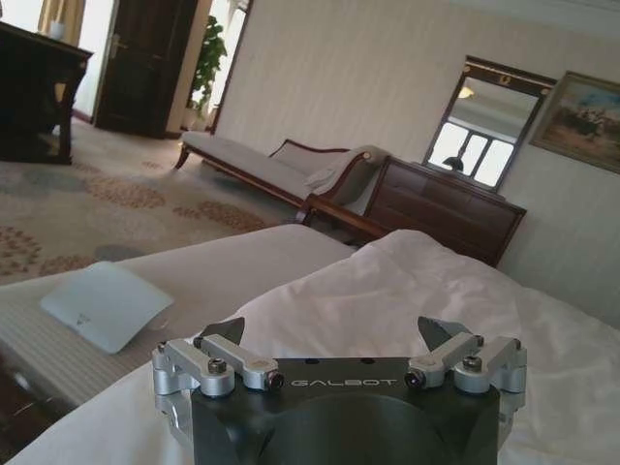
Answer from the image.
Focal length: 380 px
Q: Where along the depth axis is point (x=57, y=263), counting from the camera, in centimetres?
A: about 159.0 centimetres
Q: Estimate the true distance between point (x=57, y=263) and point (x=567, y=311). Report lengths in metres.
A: about 2.000 metres
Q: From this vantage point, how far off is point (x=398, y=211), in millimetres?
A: about 3220 millimetres
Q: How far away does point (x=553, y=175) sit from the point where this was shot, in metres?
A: about 3.135 metres
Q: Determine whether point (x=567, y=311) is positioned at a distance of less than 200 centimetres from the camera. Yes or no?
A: yes
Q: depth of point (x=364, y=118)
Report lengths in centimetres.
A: about 366.9 centimetres
